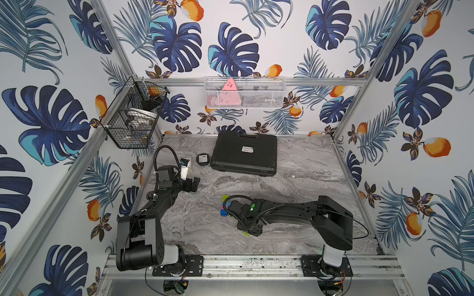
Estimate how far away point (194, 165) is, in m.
1.091
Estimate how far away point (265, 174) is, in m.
1.002
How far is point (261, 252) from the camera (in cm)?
80.0
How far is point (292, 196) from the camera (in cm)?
96.5
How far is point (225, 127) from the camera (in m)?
1.235
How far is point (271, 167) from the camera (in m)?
0.991
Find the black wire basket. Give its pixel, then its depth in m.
(132, 123), 0.844 m
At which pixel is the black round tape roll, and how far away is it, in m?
(203, 159), 1.089 m
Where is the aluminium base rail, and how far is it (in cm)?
(215, 268), 76.9 cm
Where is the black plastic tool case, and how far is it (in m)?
(233, 151), 1.064 m
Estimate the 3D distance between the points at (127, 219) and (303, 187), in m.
0.838
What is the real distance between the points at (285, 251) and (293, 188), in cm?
32.7
